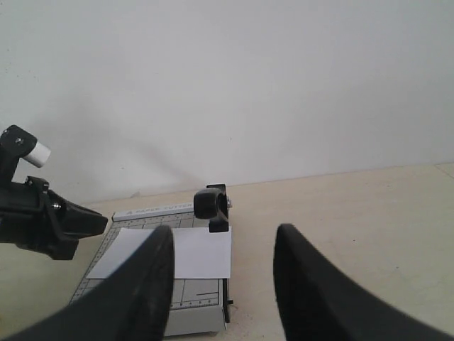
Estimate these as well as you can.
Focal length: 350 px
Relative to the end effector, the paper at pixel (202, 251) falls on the left.
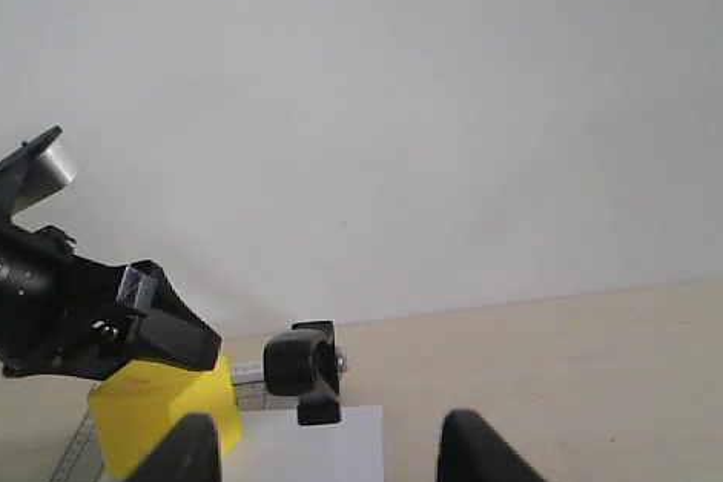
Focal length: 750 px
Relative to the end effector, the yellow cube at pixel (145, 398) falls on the left.
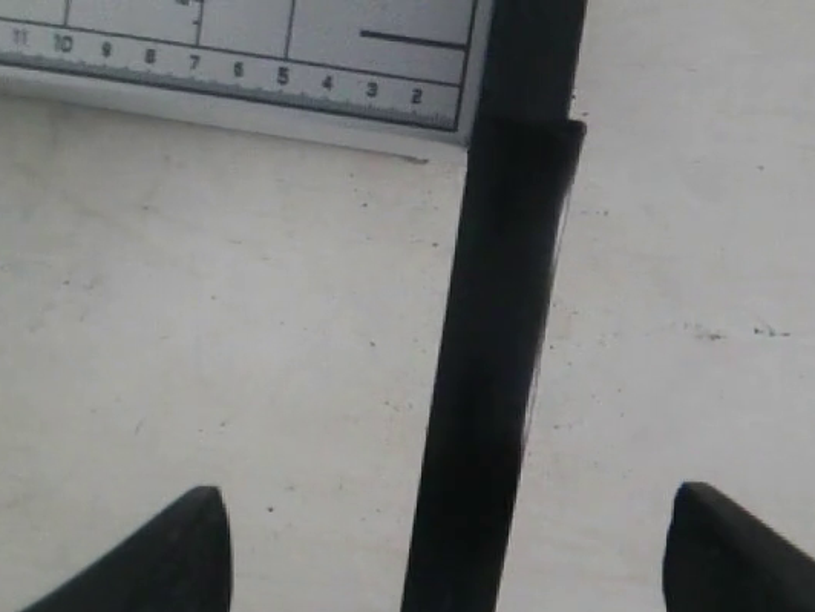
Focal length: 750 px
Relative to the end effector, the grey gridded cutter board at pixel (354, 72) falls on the left.
